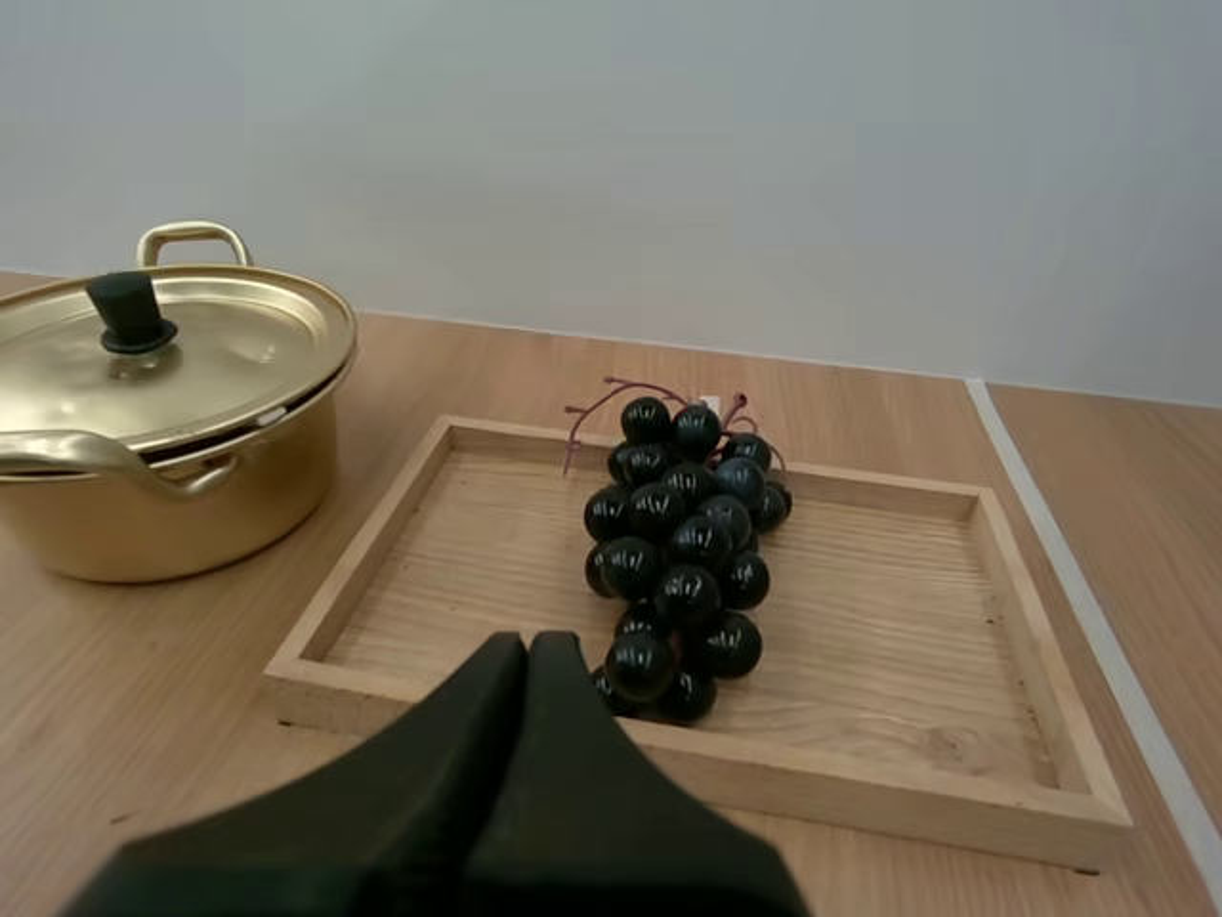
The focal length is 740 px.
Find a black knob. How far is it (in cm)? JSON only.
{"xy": [125, 300], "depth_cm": 28.1}
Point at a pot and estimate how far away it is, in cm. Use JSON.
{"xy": [167, 390], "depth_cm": 27.5}
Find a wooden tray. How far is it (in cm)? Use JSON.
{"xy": [909, 705], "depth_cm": 25.4}
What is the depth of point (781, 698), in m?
0.25
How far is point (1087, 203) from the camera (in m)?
0.40
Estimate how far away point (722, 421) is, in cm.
39.8
